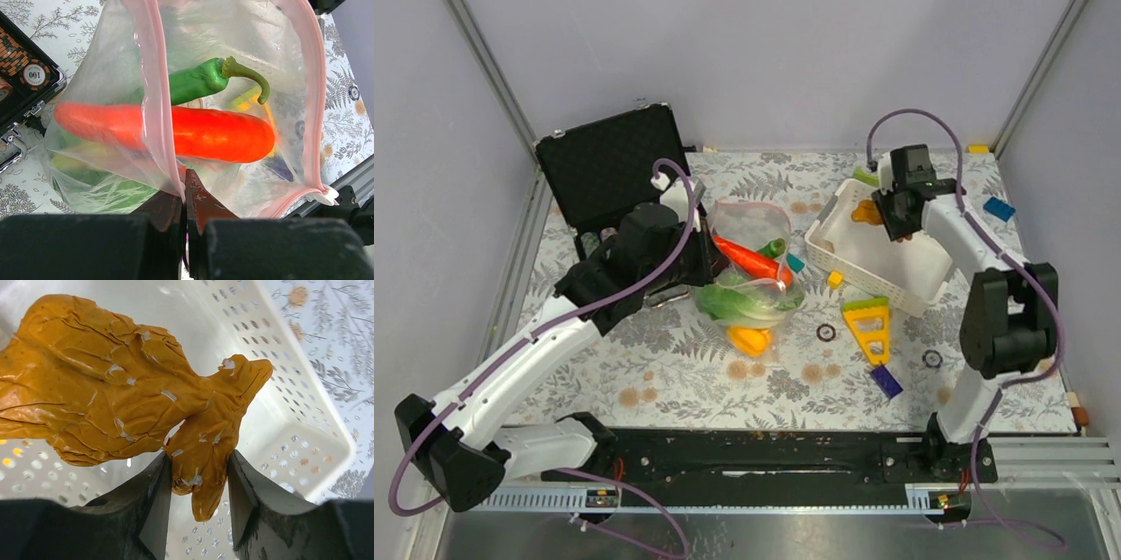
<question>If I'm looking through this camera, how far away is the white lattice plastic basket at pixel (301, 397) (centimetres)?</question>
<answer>About 21.8 centimeters.</answer>
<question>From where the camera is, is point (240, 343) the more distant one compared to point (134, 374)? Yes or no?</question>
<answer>Yes.</answer>
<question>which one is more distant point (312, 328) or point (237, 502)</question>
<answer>Point (312, 328).</answer>
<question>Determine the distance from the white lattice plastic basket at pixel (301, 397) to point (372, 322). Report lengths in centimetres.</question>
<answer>About 14.9 centimeters.</answer>
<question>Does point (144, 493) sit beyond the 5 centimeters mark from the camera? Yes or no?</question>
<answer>Yes.</answer>
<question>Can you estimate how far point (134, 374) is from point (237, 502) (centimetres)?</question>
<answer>About 6.5 centimeters.</answer>
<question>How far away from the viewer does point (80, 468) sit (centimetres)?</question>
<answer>About 23.9 centimeters.</answer>
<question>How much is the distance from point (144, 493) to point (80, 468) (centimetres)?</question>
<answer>About 17.9 centimeters.</answer>
